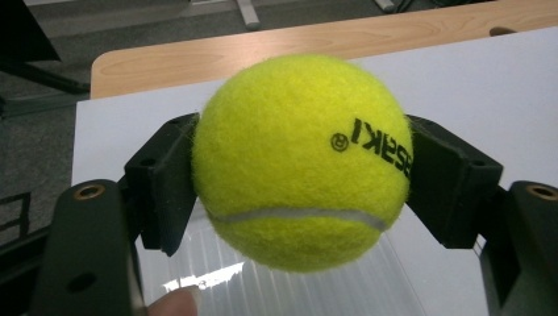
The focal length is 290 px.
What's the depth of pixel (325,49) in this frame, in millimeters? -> Around 371 mm.
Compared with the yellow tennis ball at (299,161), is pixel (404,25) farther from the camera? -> Yes.
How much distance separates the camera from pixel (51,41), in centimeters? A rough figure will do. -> Roughly 139 cm.
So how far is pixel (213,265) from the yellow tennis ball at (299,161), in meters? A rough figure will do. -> About 0.15 m.
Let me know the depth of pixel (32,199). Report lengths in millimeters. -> 973 mm.
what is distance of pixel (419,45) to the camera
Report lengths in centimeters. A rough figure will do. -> 39 cm from the camera.
